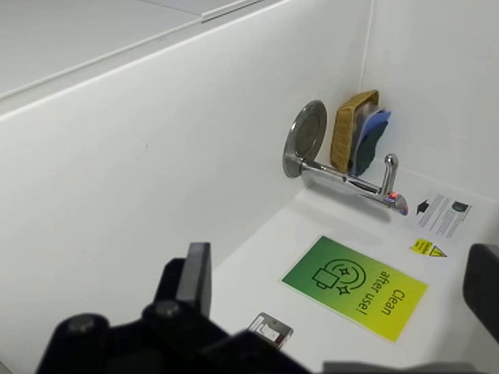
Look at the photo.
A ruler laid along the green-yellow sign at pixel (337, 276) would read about 28.6 cm.
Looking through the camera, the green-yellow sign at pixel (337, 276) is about 114.4 cm away.
